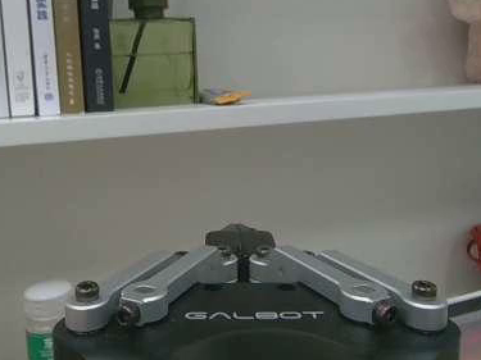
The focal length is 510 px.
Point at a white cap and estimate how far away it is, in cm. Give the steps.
Location: (46, 299)
Edge pixels: (46, 282), (49, 320)
Apparent span = sqrt((49 - 46)^2 + (320 - 282)^2) = 38 px
True span: about 3.2 cm
Distance from the camera = focal length * true span / apparent span = 510 * 3.2 / 38 = 42.9 cm
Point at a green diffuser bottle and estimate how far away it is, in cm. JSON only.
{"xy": [151, 45], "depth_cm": 51.3}
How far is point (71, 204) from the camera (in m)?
0.62
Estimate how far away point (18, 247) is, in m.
0.60
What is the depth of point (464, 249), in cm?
81.8
